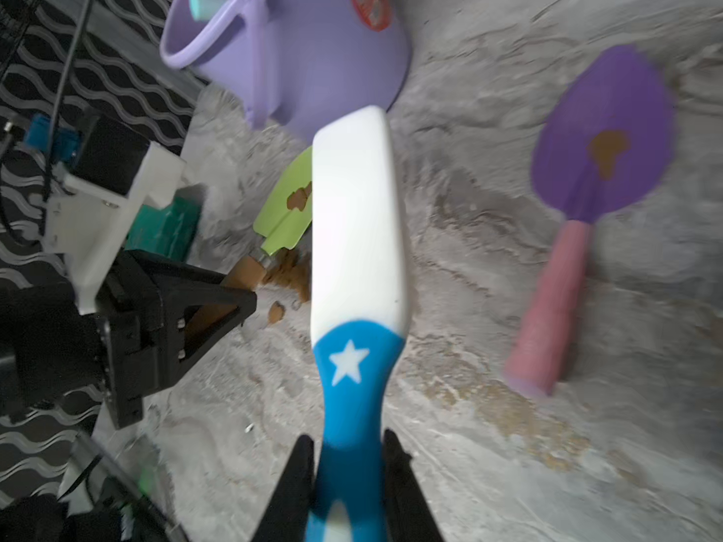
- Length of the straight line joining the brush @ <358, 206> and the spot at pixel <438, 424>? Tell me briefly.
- They're about 18.2 centimetres apart.
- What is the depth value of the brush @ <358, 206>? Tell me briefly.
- 11.7 centimetres from the camera.
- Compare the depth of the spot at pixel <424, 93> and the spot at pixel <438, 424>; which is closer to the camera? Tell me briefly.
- the spot at pixel <438, 424>
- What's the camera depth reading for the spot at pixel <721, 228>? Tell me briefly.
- The spot at pixel <721, 228> sits about 18.4 centimetres away.
